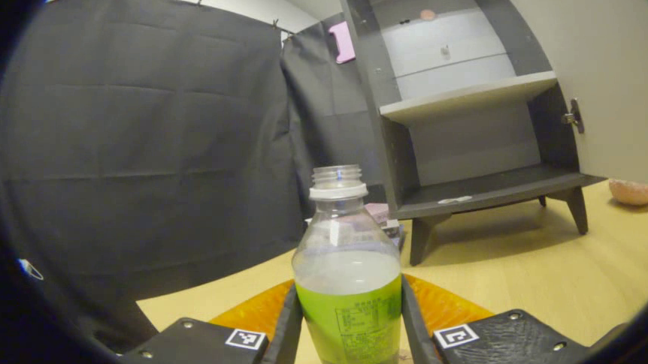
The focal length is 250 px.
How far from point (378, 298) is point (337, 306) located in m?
0.021

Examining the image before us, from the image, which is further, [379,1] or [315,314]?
[379,1]

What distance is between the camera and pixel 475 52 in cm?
46.5

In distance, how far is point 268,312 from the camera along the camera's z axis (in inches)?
4.18

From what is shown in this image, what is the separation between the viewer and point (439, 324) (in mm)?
82

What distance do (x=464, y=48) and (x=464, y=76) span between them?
0.098 meters

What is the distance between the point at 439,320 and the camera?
8.5 centimetres

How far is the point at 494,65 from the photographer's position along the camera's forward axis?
1.469 ft

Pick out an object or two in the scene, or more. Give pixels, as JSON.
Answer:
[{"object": "clear bottle", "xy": [348, 285]}, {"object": "dark cabinet", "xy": [464, 97]}]

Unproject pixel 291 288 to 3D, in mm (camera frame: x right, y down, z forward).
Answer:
(-21, 75, 134)

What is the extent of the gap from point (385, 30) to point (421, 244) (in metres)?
0.674

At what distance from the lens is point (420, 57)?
54.7 cm

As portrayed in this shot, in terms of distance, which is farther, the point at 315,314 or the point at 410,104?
the point at 410,104

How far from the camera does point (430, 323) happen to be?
0.279 ft

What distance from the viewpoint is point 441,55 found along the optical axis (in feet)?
1.690

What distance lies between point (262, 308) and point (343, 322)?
4.3cm

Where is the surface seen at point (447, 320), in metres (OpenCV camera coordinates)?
(0.054, 0.076, 0.083)
